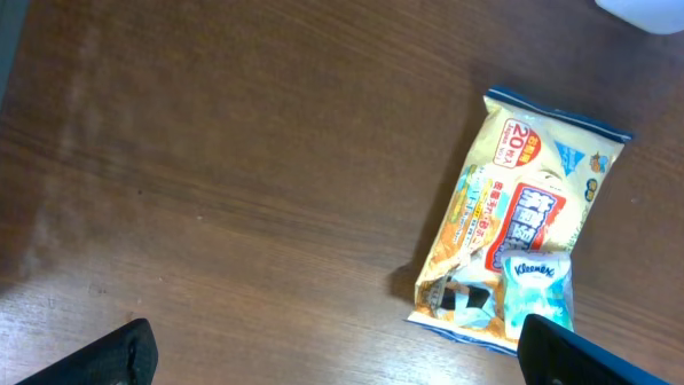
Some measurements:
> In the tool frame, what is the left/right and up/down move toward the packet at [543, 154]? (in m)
right: 0.174 meters, down: 0.026 meters
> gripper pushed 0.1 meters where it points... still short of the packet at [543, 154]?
yes
